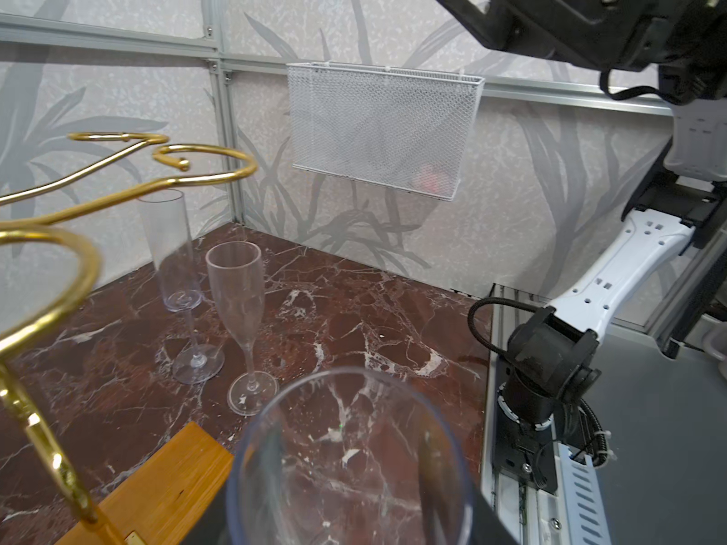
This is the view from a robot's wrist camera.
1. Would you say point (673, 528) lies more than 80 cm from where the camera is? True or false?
False.
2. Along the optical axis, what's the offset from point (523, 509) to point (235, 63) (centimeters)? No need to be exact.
35 cm.
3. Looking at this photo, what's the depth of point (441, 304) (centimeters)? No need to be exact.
64 cm.
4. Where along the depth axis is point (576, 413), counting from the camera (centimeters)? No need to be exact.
45 cm.
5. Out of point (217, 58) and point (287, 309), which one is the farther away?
Point (217, 58).
